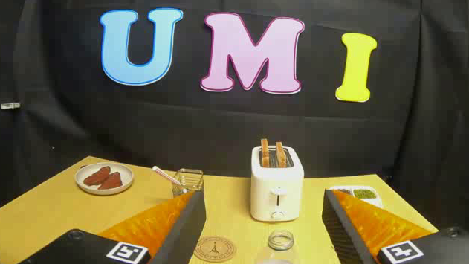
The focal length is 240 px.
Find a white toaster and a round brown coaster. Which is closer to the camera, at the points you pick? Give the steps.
White toaster: pixel (276, 182), depth ≈ 49.5 cm
Round brown coaster: pixel (215, 248), depth ≈ 38.1 cm
Comparison: 38.1 < 49.5
Answer: round brown coaster
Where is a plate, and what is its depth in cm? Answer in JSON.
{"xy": [104, 178], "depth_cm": 58.3}
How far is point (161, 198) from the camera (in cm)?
58.3
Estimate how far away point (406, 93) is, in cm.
91.9
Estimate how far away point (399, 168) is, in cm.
95.8
